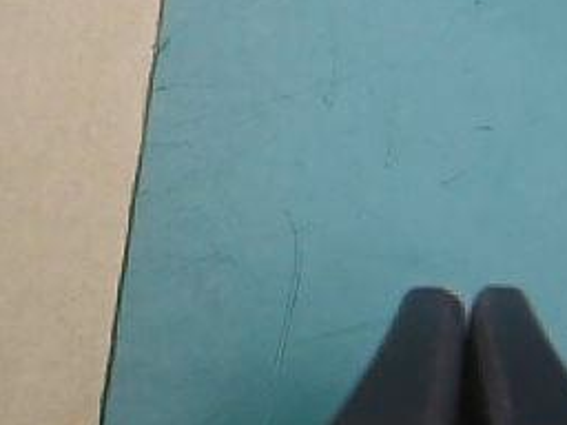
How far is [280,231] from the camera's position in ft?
0.926

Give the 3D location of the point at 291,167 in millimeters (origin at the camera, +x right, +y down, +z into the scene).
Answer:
(2, -12, 285)

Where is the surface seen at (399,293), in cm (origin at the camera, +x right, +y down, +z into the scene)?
(2.9, 2.0, 27.9)

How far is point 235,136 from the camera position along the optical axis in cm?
28.7

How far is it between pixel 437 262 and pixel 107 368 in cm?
8.3

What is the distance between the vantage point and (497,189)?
0.928 ft

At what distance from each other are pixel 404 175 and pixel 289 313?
45 mm

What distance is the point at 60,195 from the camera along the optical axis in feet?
0.938

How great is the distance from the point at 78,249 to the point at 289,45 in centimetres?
7.3

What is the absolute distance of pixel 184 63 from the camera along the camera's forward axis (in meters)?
0.290

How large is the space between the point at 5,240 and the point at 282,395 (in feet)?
0.254

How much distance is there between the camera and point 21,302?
0.924 ft

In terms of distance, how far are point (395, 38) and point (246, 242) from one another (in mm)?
66

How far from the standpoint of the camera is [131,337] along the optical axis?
0.919 feet

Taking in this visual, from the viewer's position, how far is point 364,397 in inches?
3.77

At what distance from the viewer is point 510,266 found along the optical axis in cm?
27.9

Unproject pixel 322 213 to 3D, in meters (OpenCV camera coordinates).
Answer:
(0.010, 0.000, 0.283)

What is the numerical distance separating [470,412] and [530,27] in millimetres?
207
